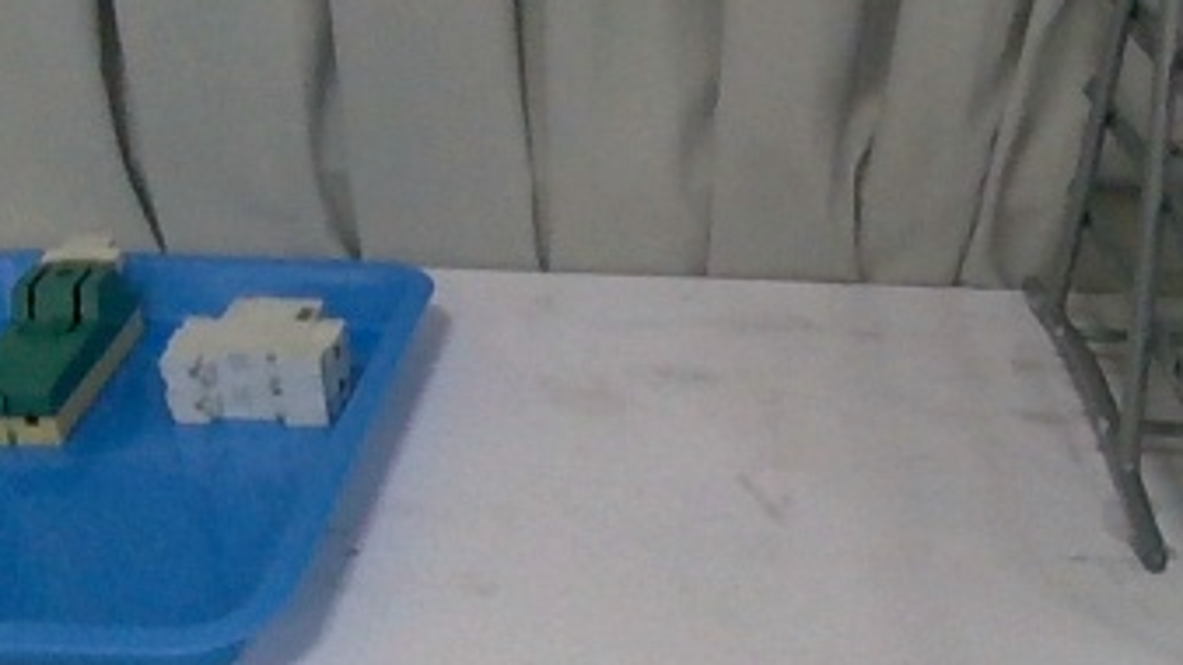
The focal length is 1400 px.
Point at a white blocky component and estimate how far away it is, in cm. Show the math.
Location: (271, 362)
Edge pixels: (162, 362), (348, 362)
Size in the image = 348 - 162 = 186 px
Real size: about 8.5 cm
Distance from the camera = focal length * real size / size in the image = 1400 * 8.5 / 186 = 64.0 cm
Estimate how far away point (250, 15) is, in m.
0.711
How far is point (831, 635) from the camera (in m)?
0.533
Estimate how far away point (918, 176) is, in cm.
74.0
